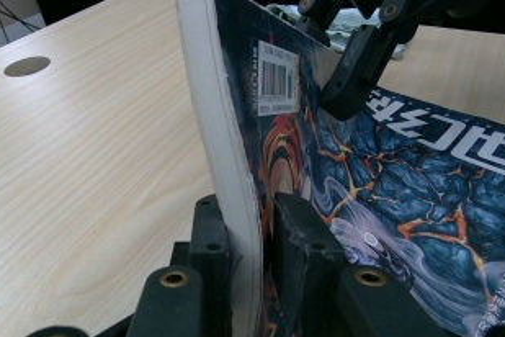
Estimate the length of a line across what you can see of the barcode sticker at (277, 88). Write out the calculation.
Physical size: about 2.3 cm
Edges: (277, 46), (277, 113)
Size in pixels = 113 - 46 = 67 px
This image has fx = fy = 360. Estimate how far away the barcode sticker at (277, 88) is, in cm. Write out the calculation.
Distance = focal length * physical size / size in pixels = 360 * 2.3 / 67 = 12.4 cm
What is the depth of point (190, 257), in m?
0.074
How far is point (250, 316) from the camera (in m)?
0.086
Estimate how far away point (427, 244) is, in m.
0.185
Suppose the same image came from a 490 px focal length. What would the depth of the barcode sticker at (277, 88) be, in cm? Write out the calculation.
Distance = focal length * physical size / size in pixels = 490 * 2.3 / 67 = 16.8 cm
